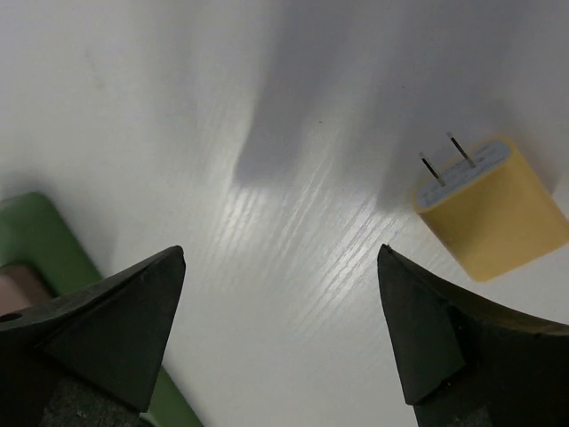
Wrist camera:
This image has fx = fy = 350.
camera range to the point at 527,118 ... 138 mm.
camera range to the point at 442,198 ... 136 mm.
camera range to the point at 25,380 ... 63 mm.
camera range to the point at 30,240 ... 193 mm.
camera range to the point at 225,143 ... 170 mm.
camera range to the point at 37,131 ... 188 mm.
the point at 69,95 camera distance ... 174 mm.
